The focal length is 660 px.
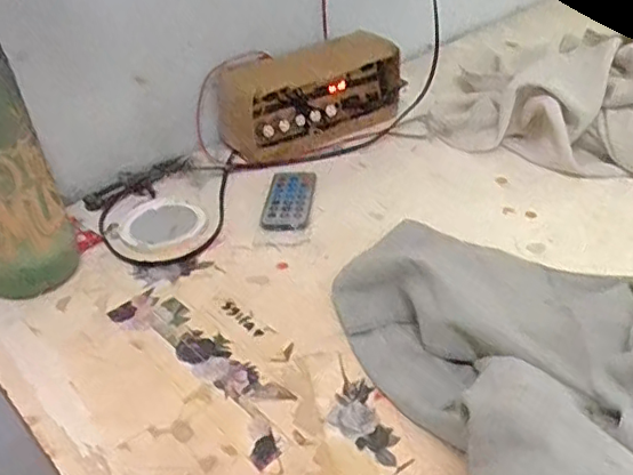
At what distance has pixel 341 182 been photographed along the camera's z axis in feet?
1.960

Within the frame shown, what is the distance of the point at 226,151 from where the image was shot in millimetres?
656

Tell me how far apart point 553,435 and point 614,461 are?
0.023 meters

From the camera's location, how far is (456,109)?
0.673m

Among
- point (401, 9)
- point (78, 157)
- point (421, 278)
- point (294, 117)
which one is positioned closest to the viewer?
point (421, 278)

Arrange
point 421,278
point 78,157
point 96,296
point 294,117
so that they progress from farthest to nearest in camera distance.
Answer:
point 294,117, point 78,157, point 96,296, point 421,278

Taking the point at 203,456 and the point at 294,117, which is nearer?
the point at 203,456

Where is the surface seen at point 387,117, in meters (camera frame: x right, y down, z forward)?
(0.075, -0.126, 0.691)

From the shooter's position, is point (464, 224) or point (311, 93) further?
point (311, 93)

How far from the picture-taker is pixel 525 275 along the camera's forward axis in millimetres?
445

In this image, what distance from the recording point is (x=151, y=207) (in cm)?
58.4

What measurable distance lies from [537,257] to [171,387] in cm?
28.3

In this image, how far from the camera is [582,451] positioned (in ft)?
0.815

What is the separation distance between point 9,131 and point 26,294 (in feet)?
0.429

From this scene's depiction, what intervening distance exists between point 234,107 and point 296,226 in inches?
6.46

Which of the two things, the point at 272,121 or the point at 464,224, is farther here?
the point at 272,121

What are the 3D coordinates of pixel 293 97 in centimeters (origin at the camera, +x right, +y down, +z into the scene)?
(-2.3, -13.6, 64.3)

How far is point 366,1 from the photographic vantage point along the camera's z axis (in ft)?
2.462

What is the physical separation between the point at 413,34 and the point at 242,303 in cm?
47.2

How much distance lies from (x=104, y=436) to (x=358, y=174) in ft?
1.077

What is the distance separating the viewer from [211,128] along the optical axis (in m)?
0.660

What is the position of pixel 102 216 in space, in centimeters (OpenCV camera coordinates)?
(-18.8, -1.9, 58.0)

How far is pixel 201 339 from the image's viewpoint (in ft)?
1.480
